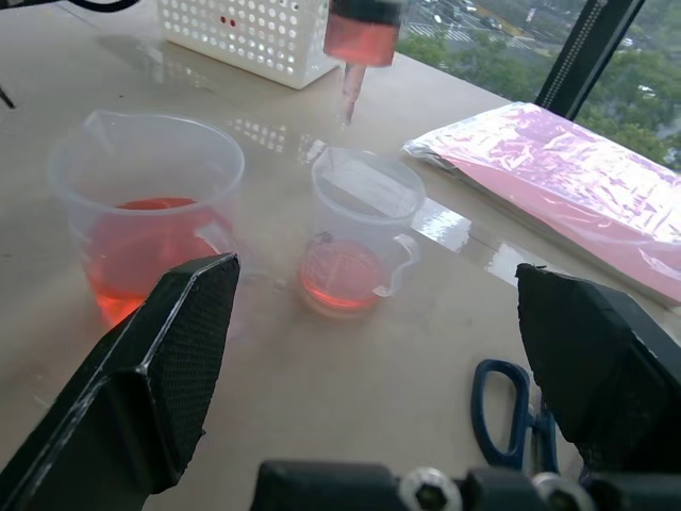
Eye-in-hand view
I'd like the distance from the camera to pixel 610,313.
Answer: Around 7 centimetres.
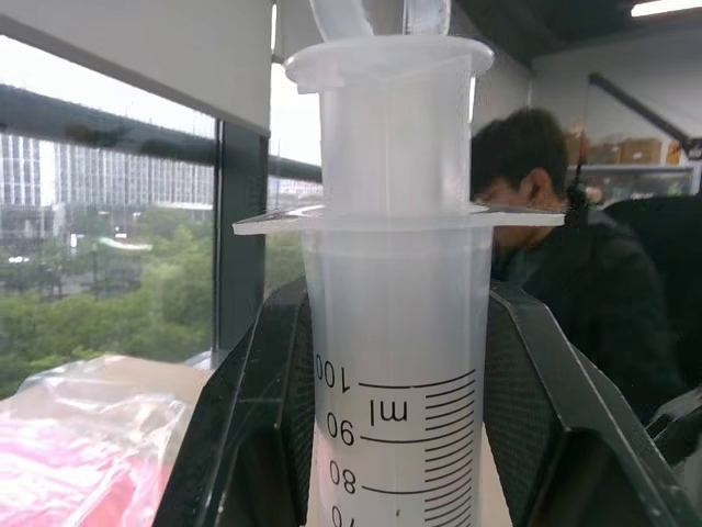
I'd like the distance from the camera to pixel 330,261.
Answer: Around 8 centimetres.
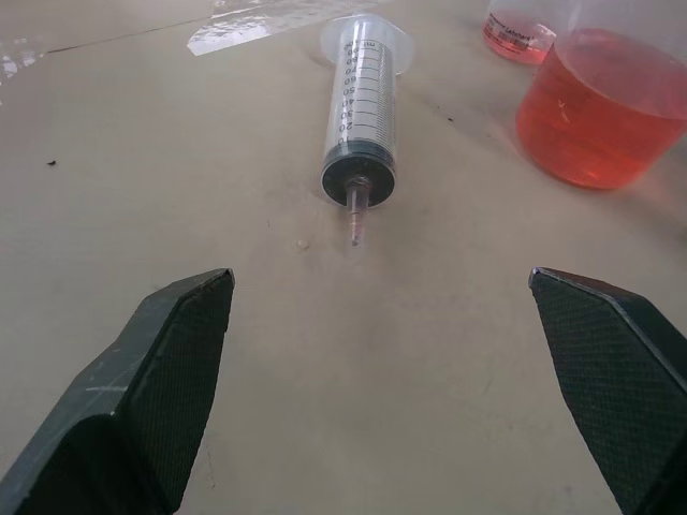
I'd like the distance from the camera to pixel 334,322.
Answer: Around 16 centimetres.
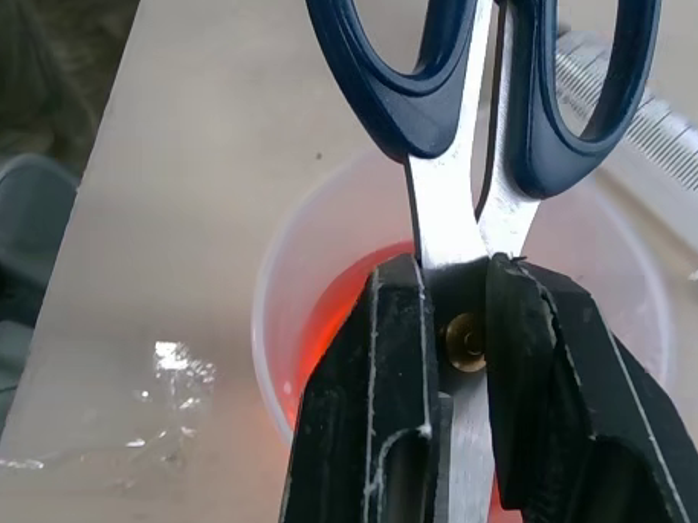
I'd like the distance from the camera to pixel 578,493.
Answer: Around 6 centimetres.
